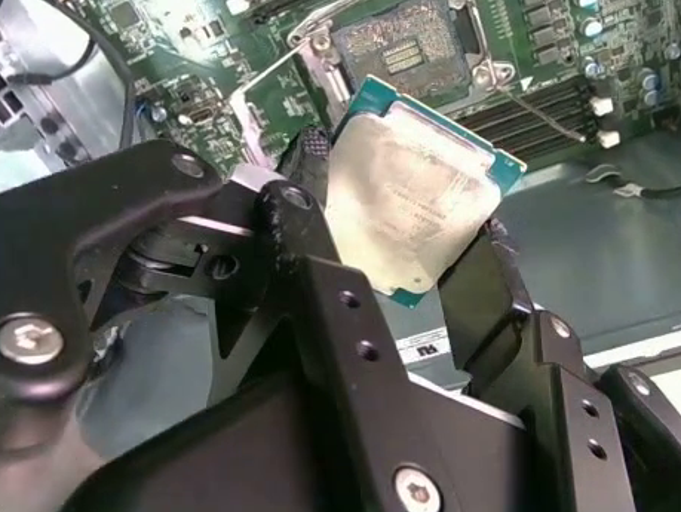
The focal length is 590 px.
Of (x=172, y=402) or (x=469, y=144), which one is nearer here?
(x=469, y=144)

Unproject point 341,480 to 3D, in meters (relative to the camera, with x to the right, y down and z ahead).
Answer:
(0.000, 0.024, 0.064)

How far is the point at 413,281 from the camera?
15.7cm

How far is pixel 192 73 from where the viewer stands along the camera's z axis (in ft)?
1.014

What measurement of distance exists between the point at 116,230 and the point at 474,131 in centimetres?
26.4

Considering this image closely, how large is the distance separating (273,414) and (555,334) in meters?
0.067

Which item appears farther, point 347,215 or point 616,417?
point 347,215

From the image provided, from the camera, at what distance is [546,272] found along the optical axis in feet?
0.898

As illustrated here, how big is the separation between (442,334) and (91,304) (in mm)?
201

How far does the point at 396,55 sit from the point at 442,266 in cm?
17.6

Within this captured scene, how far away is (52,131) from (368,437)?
33.8 centimetres

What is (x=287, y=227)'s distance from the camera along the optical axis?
102mm

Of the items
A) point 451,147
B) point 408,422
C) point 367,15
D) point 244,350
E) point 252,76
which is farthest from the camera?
point 252,76

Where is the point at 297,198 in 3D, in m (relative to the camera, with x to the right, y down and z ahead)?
(-0.008, -0.011, 0.114)

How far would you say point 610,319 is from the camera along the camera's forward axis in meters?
0.235

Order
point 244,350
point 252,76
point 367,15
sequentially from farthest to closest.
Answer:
point 252,76 > point 367,15 > point 244,350

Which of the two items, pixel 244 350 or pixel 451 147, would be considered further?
pixel 451 147

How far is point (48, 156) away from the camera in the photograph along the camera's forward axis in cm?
25.8

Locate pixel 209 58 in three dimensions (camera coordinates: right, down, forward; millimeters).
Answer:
(-68, -102, 304)

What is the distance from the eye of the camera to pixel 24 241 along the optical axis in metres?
0.072

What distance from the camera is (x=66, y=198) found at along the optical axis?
0.269 ft

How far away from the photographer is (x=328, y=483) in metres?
0.066

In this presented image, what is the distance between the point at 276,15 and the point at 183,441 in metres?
0.265
